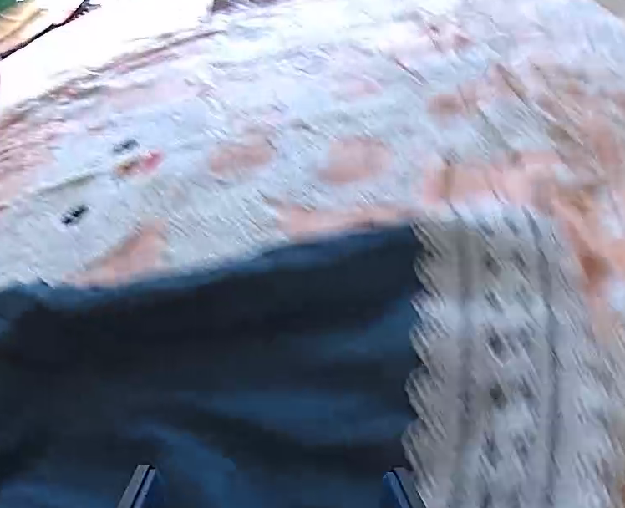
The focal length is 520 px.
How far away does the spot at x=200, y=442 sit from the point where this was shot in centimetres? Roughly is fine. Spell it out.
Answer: Nineteen centimetres
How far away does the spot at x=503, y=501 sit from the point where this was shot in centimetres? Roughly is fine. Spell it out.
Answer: Fourteen centimetres
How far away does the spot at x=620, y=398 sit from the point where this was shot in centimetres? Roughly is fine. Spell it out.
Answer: Fifteen centimetres
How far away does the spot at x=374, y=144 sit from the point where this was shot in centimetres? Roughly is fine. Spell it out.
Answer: Thirty-five centimetres
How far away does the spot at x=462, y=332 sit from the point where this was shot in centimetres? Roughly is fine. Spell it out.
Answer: Eighteen centimetres
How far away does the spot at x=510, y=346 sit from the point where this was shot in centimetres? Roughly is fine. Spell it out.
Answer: Eighteen centimetres
